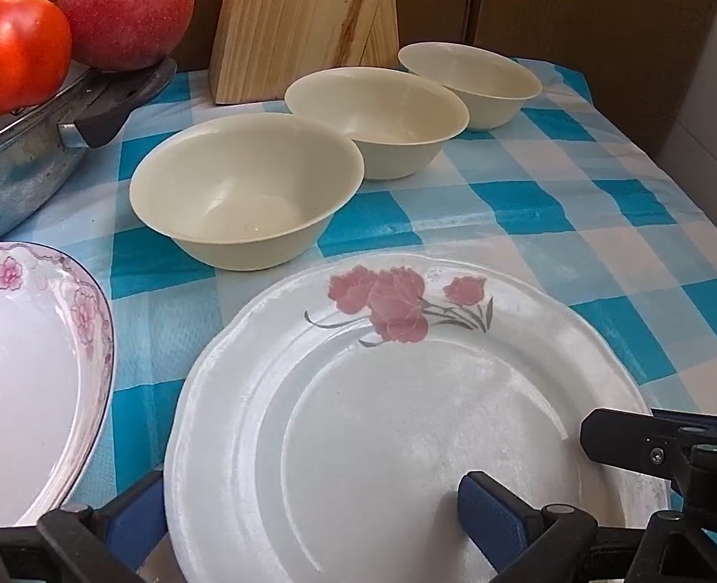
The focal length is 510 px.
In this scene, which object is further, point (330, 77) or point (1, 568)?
point (330, 77)

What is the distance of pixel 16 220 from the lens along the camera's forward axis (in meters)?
0.254

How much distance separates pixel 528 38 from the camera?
0.492 metres

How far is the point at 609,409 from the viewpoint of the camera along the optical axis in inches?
6.04

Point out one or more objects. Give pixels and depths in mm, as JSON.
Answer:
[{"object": "apple", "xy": [125, 7], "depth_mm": 223}, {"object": "blue checked cloth", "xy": [587, 206], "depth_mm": 332}, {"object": "tomato", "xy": [5, 55], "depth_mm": 174}]

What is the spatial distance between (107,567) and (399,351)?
0.131 metres

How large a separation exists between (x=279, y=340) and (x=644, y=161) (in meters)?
0.396

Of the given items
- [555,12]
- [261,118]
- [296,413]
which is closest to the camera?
[296,413]

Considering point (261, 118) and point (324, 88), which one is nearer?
point (261, 118)

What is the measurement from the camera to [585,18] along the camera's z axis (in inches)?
18.96

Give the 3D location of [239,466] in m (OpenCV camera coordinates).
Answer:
(-0.035, 0.051, 0.140)

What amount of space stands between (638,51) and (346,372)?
0.611 metres

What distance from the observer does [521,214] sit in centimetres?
31.4

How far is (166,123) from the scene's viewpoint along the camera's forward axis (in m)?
0.364

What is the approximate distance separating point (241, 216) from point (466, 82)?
25.1 cm

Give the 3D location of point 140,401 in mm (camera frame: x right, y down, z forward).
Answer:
(-93, 45, 200)

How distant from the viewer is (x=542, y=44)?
50.0cm

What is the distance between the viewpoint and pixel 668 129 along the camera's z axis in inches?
25.33
